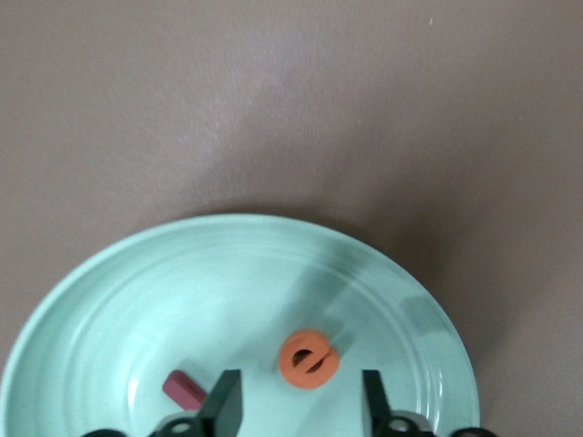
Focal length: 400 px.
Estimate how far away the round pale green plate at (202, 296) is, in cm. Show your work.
Real size ~ 17.6 cm
Edge pixels: (13, 348), (463, 348)
Size in the image = 463 - 13 = 450 px
Distance = focal length * real size / size in the image = 400 * 17.6 / 450 = 15.6 cm
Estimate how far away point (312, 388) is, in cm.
17.4
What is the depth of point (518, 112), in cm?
17.2
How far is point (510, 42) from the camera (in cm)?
16.6
